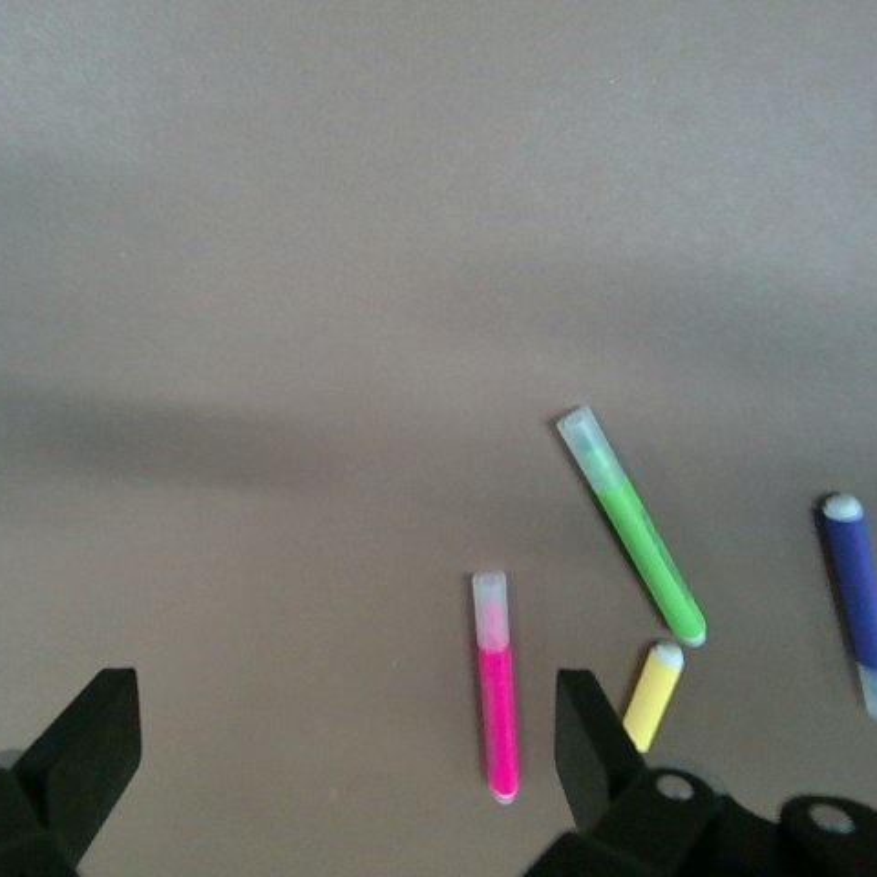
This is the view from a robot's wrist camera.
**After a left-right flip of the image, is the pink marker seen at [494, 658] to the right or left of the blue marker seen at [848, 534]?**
right

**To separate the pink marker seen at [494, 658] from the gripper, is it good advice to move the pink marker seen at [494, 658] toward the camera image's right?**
yes

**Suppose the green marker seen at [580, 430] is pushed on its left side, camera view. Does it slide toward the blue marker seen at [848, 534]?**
yes

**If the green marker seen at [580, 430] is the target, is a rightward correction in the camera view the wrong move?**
no

